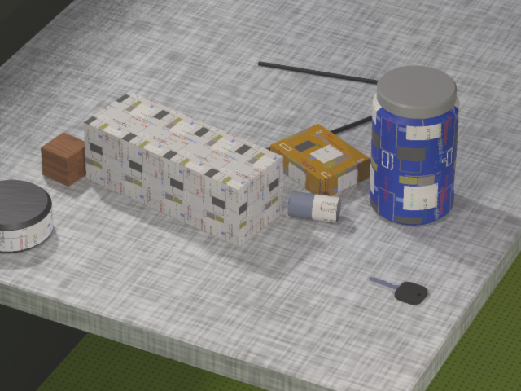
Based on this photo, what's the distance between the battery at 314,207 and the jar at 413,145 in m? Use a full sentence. As the crow flies, the battery at 314,207 to the jar at 413,145 is 0.13 metres.
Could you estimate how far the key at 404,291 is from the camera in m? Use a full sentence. The picture puts the key at 404,291 at a depth of 2.24 metres.
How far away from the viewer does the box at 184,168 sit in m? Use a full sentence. The depth of the box at 184,168 is 2.30 metres.
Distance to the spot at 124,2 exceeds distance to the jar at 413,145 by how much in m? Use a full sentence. The offset in depth of the spot at 124,2 relative to the jar at 413,145 is 0.42 metres.
